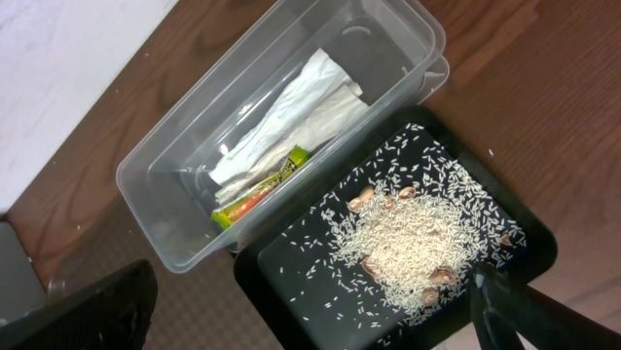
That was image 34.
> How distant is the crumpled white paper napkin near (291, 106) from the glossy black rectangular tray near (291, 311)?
~0.236 meters
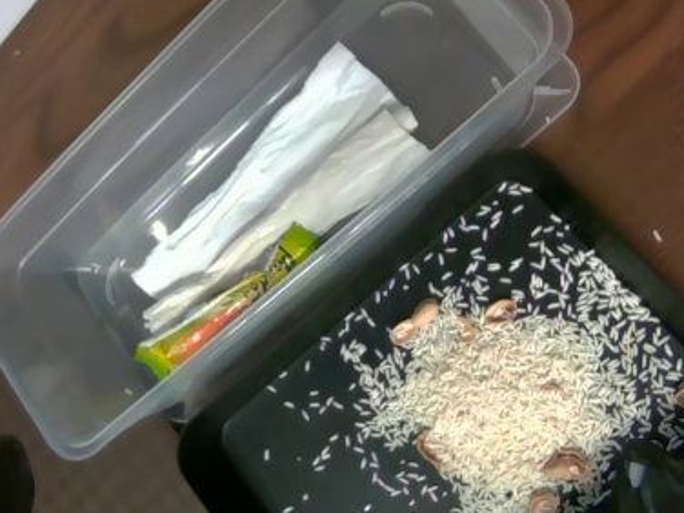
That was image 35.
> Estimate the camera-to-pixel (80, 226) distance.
0.355 meters, roughly.
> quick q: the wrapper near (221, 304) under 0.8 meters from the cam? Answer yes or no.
Yes.
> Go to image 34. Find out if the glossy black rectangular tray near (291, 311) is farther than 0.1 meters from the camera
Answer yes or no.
Yes.
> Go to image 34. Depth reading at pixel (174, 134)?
Its depth is about 0.335 meters.
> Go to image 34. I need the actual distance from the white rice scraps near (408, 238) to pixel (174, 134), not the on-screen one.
0.270 meters
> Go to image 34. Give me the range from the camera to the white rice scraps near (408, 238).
0.330 meters from the camera.
